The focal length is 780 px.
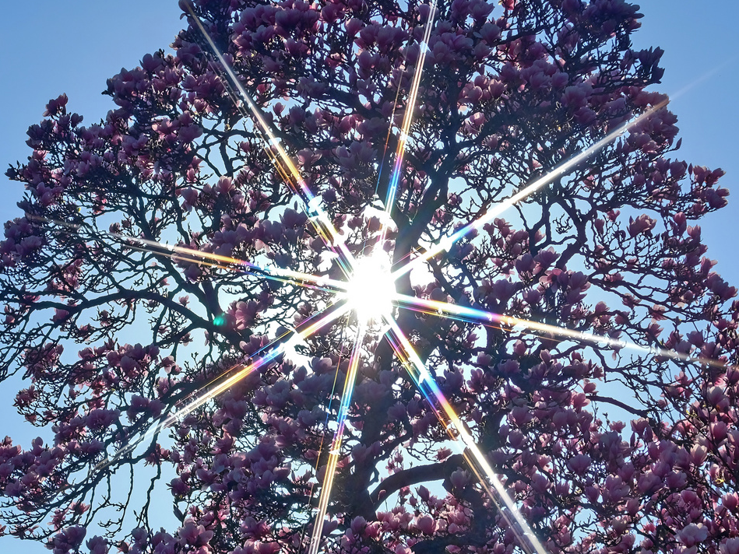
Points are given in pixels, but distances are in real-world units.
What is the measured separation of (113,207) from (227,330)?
1995 millimetres

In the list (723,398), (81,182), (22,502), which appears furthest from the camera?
(81,182)

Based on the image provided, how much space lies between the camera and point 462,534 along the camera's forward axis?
7.01m

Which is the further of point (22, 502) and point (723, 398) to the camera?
point (22, 502)

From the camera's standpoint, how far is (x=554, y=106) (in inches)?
292

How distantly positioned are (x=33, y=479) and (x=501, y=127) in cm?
567

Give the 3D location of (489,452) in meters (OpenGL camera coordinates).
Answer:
(1.05, -1.56, -7.00)

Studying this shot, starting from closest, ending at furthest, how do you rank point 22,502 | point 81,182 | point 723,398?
point 723,398
point 22,502
point 81,182

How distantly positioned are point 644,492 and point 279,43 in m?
5.33

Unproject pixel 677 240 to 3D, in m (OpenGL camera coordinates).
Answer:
(3.14, 0.36, -8.46)

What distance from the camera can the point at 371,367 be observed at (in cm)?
779

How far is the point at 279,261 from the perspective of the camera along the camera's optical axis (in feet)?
22.7

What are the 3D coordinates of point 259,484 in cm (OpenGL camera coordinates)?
(-89, -167, -616)

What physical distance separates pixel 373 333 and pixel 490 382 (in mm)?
1695

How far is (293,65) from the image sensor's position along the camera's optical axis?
782 centimetres

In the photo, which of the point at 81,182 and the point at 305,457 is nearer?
the point at 305,457

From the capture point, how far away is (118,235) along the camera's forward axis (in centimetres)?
894

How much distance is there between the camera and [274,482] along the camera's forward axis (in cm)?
630

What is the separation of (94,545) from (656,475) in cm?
444

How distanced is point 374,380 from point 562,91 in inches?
124

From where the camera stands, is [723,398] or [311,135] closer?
[723,398]

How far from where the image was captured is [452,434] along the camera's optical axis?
23.1 feet

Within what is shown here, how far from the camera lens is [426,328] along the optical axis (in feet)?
24.6
